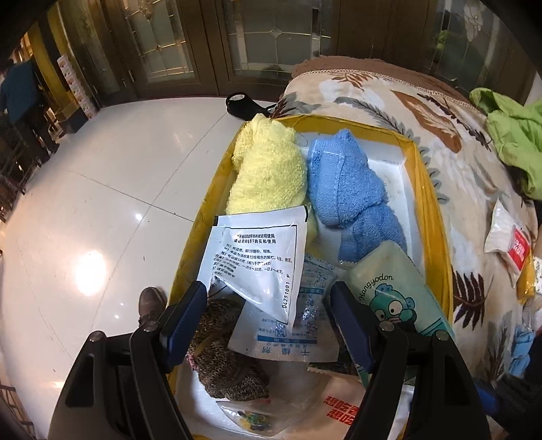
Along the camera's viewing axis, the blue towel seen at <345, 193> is 137 millimeters out.
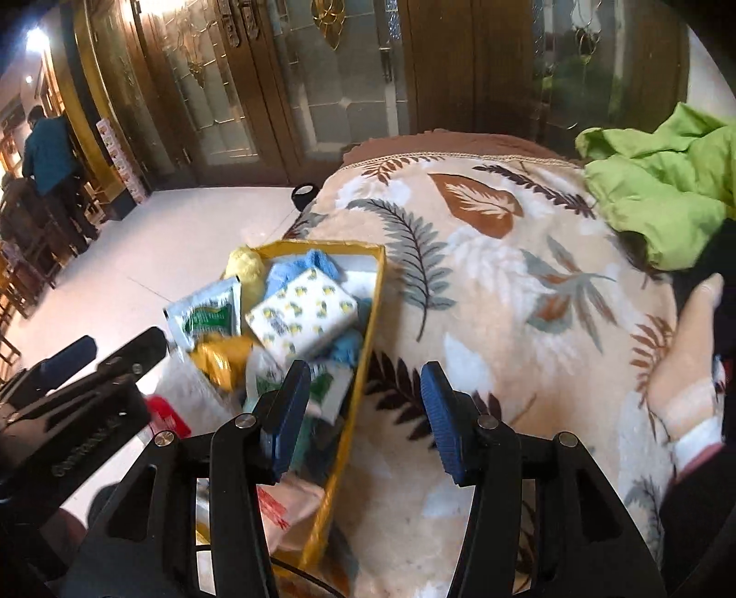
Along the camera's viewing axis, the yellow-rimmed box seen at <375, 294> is 242 millimeters out.
